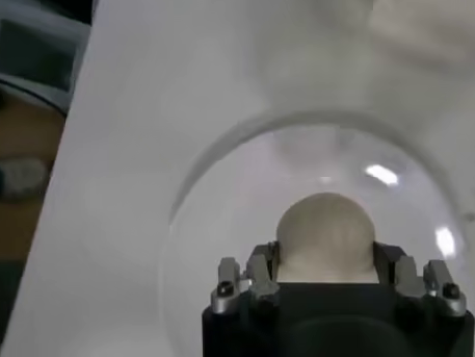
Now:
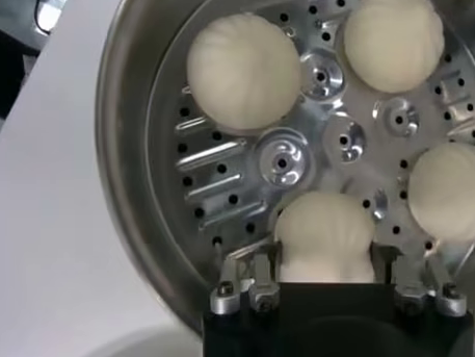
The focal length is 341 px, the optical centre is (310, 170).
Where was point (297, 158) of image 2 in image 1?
out of view
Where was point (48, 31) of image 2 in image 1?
out of view
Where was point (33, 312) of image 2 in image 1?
[179, 92]
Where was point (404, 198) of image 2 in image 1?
out of view
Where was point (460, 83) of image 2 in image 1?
out of view
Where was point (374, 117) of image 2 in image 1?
out of view
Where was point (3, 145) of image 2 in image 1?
out of view
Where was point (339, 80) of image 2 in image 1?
out of view
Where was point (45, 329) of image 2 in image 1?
[192, 108]
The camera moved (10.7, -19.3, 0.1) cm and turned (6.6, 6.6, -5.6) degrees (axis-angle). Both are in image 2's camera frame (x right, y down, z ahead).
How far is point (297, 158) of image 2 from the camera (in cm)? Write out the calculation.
Same point in image 1: out of view, so can't triangulate
Depth by eye ≈ 25.2 cm
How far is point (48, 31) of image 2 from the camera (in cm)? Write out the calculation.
Same point in image 1: out of view, so can't triangulate
Depth by eye ≈ 85.5 cm
